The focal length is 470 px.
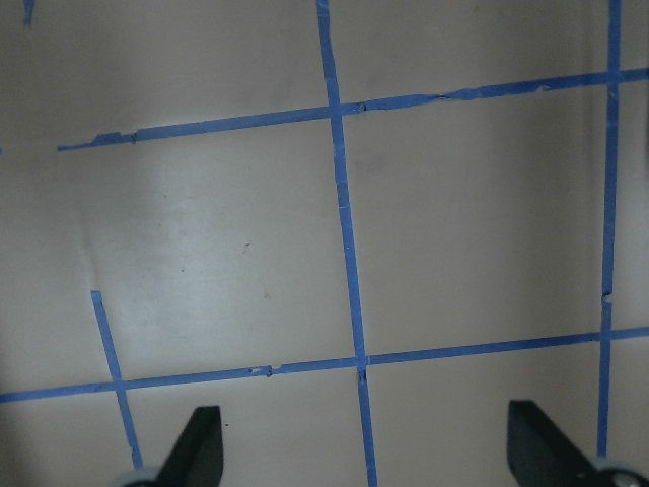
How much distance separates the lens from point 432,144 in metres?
0.414

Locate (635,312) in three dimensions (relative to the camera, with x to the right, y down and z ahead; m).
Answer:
(0.296, 0.066, 0.450)

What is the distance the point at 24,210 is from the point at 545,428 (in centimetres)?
46.4

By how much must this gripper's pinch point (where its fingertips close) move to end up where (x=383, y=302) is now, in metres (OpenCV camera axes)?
(0.043, -0.001, 0.291)

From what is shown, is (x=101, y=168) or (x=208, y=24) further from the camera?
(x=101, y=168)

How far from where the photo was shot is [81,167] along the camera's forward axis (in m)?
0.424

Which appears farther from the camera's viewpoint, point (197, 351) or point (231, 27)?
point (197, 351)

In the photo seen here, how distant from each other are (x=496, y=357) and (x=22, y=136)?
1.593 feet

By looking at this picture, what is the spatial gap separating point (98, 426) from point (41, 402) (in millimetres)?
64

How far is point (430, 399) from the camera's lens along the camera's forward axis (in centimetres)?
47.5

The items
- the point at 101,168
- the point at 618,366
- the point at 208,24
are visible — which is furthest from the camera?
the point at 618,366

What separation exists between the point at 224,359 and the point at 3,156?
275 millimetres

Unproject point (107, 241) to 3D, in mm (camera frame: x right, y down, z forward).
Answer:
(-204, -2, 440)

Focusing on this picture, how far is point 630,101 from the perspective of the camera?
1.321 ft

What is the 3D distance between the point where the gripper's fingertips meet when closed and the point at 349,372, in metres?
0.318

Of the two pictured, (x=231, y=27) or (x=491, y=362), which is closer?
(x=231, y=27)

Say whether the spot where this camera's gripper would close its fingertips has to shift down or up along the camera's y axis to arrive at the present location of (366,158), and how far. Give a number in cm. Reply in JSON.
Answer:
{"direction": "up", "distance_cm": 13.3}

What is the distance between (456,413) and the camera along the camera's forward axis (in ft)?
1.572

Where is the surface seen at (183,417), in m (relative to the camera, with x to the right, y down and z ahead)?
(-0.148, 0.179, 0.485)

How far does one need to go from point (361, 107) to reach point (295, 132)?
6.1cm

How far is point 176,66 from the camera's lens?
40.1 cm

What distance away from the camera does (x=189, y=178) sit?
424 millimetres

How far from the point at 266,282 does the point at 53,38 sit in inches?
10.96

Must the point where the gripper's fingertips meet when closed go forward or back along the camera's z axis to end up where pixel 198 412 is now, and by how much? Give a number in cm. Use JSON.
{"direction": "back", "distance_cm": 2.0}

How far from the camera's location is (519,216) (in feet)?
1.407

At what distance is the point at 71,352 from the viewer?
0.469 metres

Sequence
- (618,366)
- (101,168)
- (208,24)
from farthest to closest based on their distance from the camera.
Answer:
(618,366), (101,168), (208,24)
